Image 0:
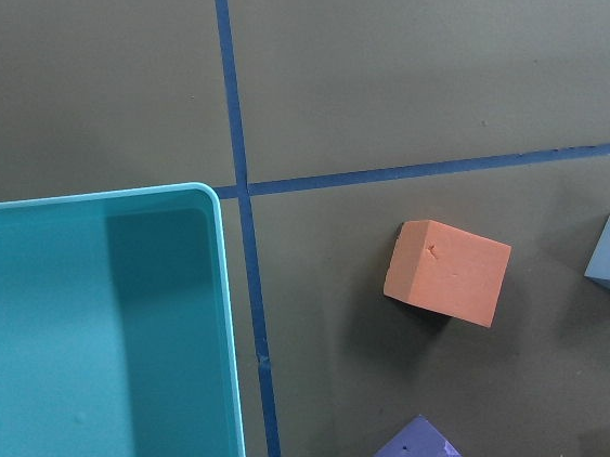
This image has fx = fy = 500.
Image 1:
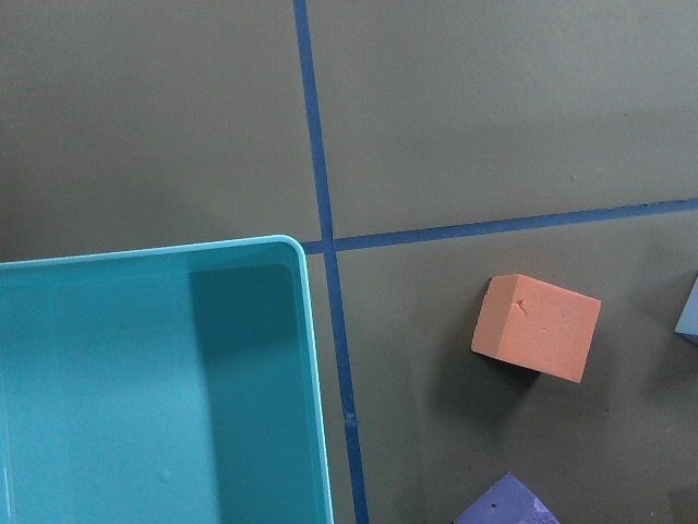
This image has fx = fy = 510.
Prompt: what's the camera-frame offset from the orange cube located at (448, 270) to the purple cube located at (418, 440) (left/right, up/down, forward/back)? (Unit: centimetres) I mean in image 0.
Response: left 1.2 cm, then down 13.3 cm, then forward 2.6 cm

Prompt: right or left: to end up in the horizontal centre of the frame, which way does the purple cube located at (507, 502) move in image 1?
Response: left

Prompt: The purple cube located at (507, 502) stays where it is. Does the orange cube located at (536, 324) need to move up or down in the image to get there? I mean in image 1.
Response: down

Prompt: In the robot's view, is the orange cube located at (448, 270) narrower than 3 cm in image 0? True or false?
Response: false

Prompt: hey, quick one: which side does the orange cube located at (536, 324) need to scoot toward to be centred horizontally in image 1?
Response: left

